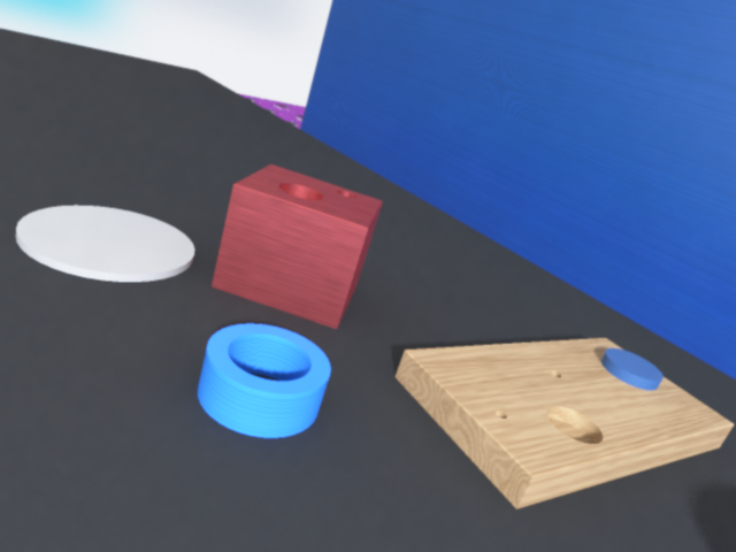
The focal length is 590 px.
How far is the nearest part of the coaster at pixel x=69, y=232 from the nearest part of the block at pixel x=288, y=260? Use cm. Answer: 1.8 centimetres
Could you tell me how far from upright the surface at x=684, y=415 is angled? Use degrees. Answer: 90°
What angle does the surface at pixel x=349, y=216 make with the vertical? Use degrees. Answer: 88°
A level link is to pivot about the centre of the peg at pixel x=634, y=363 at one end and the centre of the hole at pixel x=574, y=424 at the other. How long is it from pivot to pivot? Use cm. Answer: 8.7 centimetres
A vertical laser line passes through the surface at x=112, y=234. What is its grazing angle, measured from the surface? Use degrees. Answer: 90°
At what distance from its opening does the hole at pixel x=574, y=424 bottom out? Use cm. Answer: 0.7 centimetres
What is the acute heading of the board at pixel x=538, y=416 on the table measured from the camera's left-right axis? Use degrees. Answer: 32°
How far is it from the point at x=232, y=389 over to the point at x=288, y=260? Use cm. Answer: 10.0 centimetres
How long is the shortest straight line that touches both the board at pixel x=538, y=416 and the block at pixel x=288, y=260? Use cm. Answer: 4.4 centimetres
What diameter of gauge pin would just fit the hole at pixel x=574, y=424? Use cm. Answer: 2.5 centimetres
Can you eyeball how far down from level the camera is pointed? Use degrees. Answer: 21°
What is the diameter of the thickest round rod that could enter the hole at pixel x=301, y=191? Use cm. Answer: 2.4 centimetres
